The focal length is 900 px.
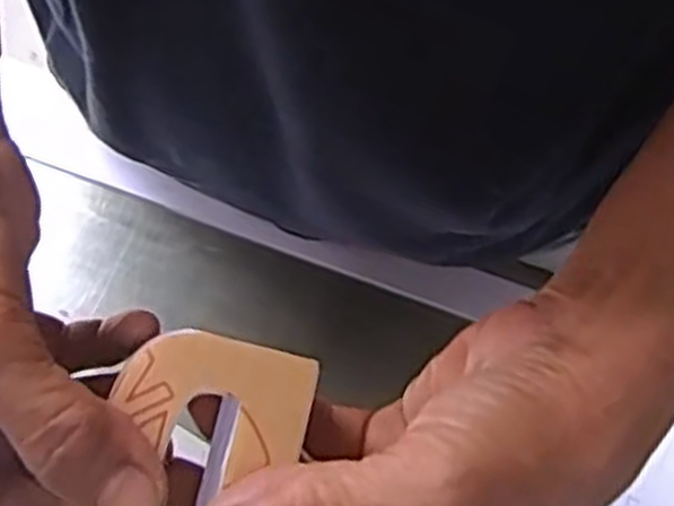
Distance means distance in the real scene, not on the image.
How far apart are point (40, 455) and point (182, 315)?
0.27 metres

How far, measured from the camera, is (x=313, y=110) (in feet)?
0.94

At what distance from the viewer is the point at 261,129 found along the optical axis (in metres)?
0.31

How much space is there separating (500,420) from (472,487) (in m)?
0.02

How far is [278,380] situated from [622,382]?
0.301 feet

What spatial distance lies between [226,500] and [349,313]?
0.33 metres

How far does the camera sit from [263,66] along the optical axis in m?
0.28

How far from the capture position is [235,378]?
259 mm

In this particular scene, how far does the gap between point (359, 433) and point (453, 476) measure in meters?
0.08

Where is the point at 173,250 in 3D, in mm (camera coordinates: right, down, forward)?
(-93, -3, 507)

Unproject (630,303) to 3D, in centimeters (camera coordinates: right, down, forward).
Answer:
(8.2, 1.2, 26.9)

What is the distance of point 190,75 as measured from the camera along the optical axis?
297 mm

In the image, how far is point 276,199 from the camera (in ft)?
1.19

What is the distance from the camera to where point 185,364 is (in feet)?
0.84

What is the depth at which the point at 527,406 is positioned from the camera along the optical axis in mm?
250

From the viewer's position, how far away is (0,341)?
0.22 m

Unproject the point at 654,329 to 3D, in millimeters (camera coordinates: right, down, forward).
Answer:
(86, 19, 263)
